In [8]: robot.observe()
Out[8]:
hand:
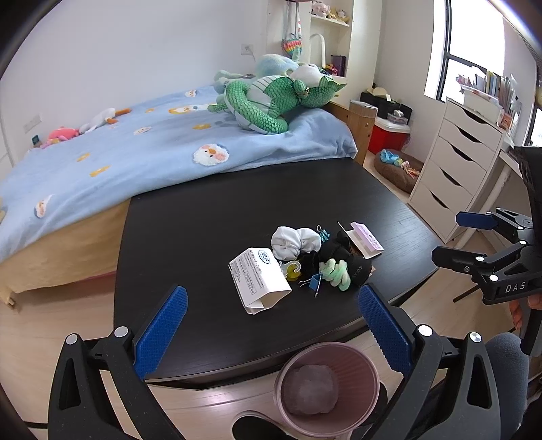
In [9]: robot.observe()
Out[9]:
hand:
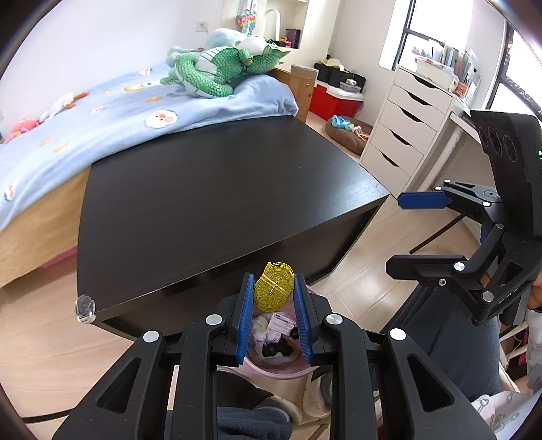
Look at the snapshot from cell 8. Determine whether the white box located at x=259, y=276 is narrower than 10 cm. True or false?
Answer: True
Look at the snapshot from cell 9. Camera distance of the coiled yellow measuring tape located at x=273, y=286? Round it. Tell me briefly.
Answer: 11 cm, roughly.
